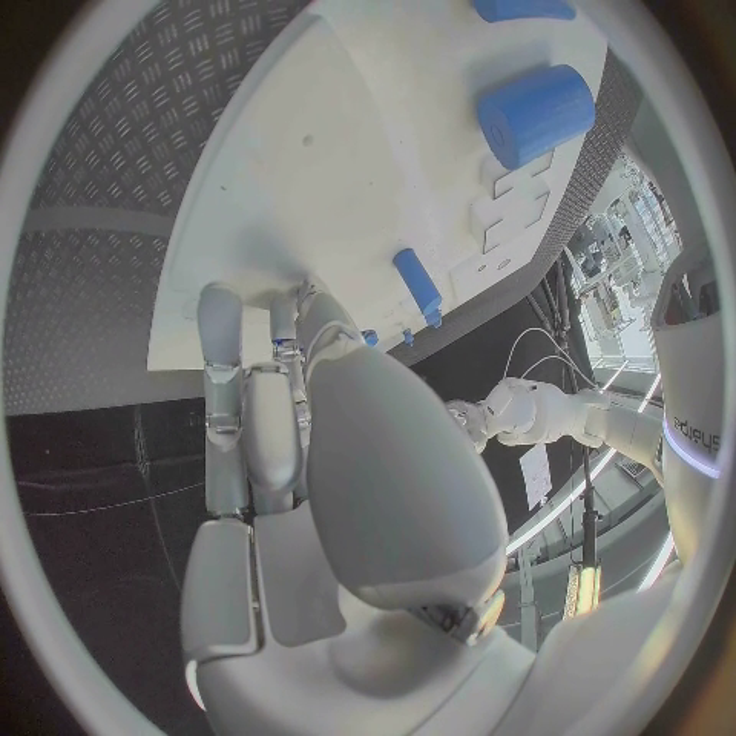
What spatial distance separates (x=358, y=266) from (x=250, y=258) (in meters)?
0.079

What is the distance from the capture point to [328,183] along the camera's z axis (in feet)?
0.284

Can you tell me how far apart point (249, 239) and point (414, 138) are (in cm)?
9.5

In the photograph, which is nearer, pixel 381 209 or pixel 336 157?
pixel 336 157

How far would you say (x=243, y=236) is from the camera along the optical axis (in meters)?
0.090

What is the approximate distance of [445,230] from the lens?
14.9cm

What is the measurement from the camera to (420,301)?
0.129m

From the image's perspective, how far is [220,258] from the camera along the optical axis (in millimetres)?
92

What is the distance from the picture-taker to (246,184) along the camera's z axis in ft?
0.222

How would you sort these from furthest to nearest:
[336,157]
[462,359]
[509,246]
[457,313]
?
1. [462,359]
2. [457,313]
3. [509,246]
4. [336,157]

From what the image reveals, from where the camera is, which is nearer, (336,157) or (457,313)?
(336,157)

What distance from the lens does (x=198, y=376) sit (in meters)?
0.194

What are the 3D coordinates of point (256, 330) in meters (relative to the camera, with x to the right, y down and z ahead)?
(-0.091, -0.026, 0.169)

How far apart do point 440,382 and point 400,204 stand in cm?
76.6

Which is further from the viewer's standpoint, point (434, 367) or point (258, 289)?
point (434, 367)

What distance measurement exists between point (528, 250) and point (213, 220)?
37.6 cm

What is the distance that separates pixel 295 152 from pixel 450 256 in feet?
0.549

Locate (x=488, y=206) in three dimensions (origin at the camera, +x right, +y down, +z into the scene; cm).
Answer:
(9.6, -9.8, 12.2)

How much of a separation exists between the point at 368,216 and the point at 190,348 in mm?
167

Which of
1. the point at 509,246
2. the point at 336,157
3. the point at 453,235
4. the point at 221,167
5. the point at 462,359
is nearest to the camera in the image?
the point at 221,167

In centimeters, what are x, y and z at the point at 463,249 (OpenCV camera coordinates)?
(10.3, -9.5, 18.0)

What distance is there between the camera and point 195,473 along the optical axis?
0.569 m

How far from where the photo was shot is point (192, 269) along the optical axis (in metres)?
0.087
